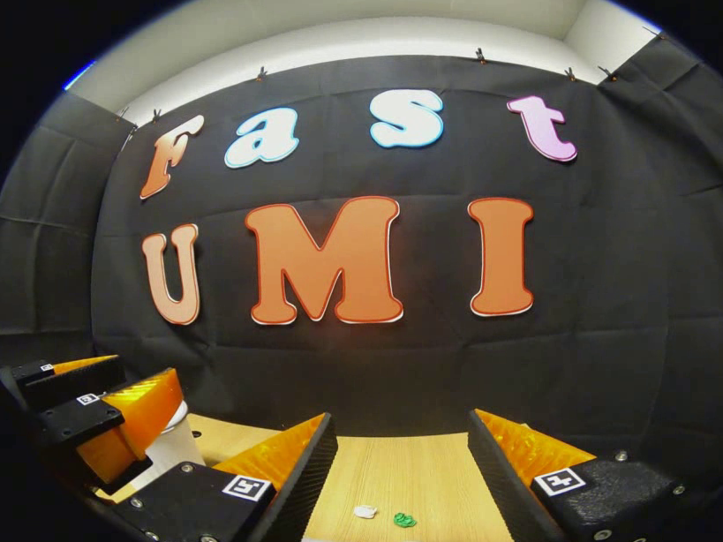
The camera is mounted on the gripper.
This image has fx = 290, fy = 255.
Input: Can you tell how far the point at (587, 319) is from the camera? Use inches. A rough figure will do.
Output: approximately 21 in
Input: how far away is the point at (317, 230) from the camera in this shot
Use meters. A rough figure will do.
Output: approximately 0.63 m
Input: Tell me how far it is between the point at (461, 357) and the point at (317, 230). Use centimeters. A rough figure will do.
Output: approximately 47 cm
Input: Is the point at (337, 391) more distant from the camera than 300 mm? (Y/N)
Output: Y
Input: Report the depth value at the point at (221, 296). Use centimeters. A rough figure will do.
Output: approximately 65 cm
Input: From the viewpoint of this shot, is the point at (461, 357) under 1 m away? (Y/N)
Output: Y
